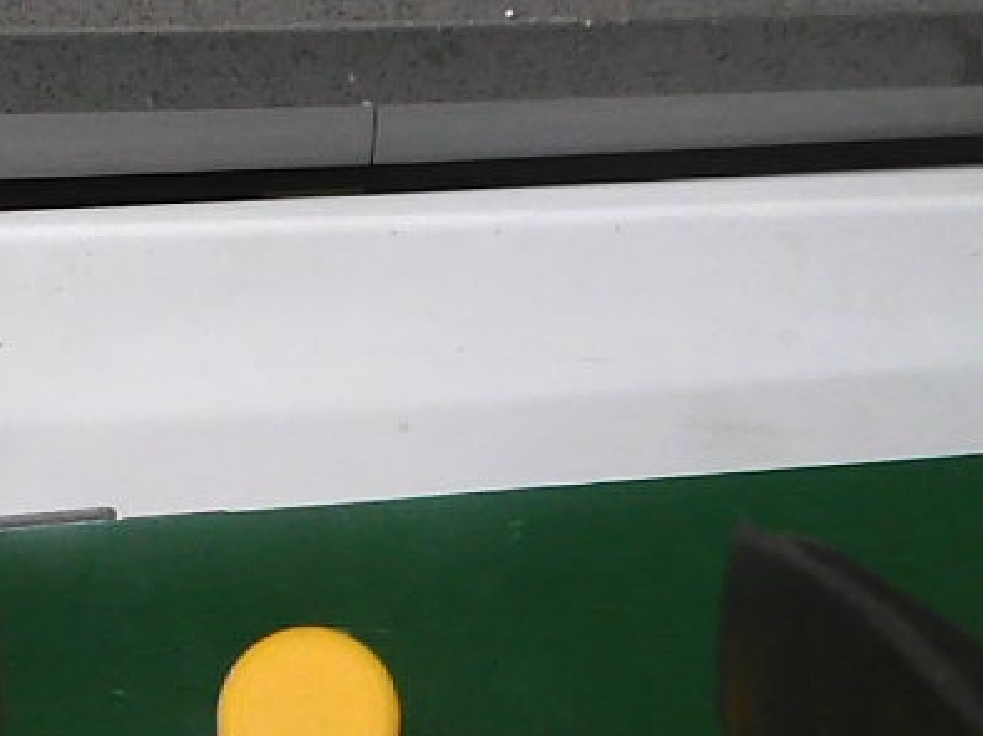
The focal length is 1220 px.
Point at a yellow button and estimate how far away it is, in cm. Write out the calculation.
Pixel: (307, 712)
Opposite edges: (217, 719), (399, 719)
Apparent span = 399 - 217 = 182 px
Real span ≈ 3.8 cm
Depth = focal length · real span / apparent span = 1220 · 3.8 / 182 = 25.5 cm
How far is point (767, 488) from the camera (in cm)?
37.2
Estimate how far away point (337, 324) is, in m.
0.49
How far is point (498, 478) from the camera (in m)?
0.45
